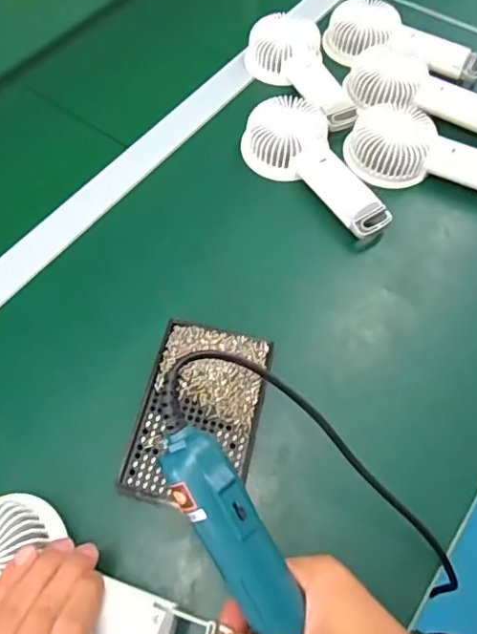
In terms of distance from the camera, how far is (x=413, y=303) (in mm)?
486

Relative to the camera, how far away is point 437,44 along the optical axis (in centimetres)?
59.0

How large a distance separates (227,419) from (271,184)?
0.247 metres

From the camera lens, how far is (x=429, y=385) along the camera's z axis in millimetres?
455

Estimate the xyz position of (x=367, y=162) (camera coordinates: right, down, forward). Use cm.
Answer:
(12.7, -15.3, 52.8)

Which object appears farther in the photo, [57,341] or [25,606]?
[57,341]

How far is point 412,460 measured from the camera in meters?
0.431

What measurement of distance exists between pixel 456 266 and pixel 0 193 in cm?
45.5

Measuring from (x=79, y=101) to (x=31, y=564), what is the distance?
0.488 meters

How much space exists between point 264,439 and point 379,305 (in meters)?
0.158

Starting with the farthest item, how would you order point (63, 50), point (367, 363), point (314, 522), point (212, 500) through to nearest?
point (63, 50)
point (367, 363)
point (314, 522)
point (212, 500)

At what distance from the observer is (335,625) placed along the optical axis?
29.9cm

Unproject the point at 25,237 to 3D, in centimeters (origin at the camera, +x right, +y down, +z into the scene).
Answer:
(-20.6, -7.7, 50.9)

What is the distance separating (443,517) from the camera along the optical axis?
407 millimetres

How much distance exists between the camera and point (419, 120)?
1.726 feet

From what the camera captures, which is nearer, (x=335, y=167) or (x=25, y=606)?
(x=25, y=606)

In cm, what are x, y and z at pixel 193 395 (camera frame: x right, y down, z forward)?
(-3.5, 6.0, 42.8)

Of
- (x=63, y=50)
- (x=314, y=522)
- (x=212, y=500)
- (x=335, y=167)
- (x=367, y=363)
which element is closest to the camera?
(x=212, y=500)

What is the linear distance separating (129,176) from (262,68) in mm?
203

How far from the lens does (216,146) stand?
561 millimetres

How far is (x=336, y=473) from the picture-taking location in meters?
0.424

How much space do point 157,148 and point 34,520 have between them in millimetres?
375
